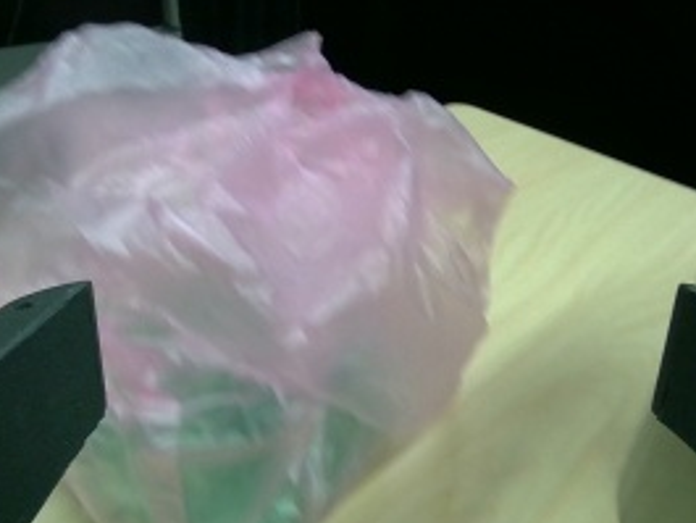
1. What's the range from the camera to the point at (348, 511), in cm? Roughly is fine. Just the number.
28
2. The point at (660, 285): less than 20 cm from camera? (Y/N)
N
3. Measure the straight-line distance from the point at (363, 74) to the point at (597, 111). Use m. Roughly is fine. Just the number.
0.68
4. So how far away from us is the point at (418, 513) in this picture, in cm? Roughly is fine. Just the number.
28
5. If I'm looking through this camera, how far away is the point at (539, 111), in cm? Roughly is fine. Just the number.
147
